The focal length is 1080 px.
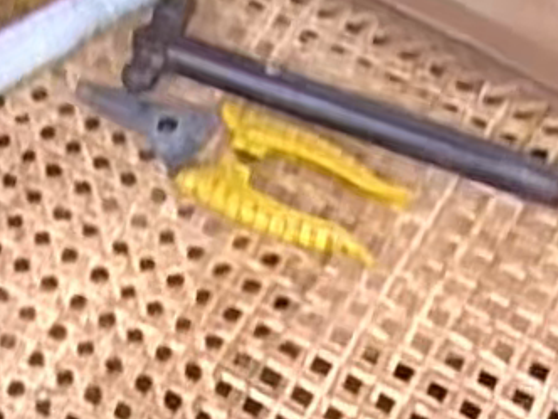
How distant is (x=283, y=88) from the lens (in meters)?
0.528

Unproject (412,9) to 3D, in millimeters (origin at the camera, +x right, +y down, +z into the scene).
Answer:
(69, -103, 570)

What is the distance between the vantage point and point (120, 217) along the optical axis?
20.31 inches

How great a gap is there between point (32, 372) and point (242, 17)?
0.703ft

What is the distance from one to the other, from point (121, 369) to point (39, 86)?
0.158 meters

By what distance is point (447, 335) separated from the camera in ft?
1.597

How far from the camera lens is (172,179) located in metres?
0.521

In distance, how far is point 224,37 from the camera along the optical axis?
0.562m

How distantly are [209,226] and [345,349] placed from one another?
0.291 ft

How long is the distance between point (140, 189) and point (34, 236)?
0.182 feet

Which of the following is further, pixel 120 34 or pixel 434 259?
pixel 120 34

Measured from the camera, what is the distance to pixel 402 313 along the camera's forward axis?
491 mm

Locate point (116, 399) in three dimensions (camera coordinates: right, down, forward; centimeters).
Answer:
(-7.2, 8.5, 47.7)

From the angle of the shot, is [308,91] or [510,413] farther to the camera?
[308,91]

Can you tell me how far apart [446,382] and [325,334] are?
2.28 inches

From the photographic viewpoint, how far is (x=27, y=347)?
48.7 cm

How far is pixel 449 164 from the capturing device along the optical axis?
50.8 centimetres

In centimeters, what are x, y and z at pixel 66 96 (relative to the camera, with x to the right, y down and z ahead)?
(-10.7, -5.7, 54.7)

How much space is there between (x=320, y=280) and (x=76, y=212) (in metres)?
0.122

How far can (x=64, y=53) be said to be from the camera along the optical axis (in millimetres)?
548
